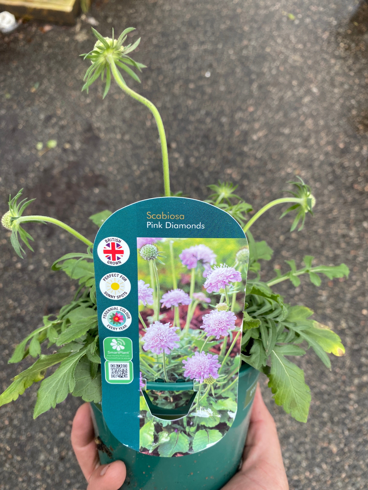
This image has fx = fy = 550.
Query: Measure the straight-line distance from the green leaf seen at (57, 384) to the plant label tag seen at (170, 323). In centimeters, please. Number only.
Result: 8.9
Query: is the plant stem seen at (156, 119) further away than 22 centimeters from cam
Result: yes
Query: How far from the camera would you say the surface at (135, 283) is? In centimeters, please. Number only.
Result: 36.1
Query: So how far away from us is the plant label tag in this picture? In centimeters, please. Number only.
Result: 37.8
